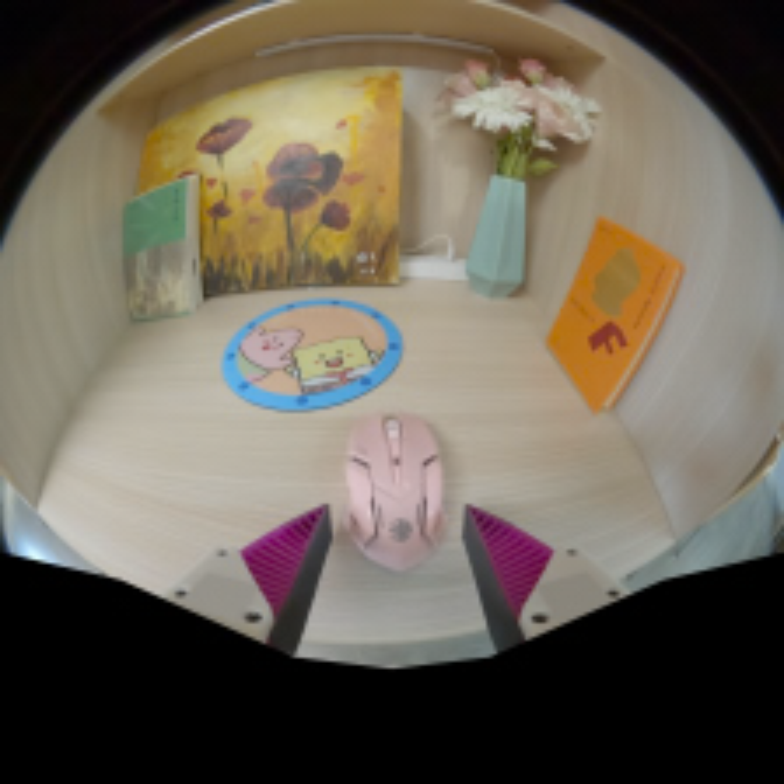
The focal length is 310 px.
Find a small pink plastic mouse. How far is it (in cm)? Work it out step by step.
Location: (393, 467)
Edge pixels: (351, 491), (439, 491)
Size in the image = 439 - 351 = 88 px
Real size ≈ 5.5 cm
Depth = focal length * real size / size in the image = 310 * 5.5 / 88 = 19.4 cm
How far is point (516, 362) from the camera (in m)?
0.343
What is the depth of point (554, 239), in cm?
38.3
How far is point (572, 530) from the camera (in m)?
0.192
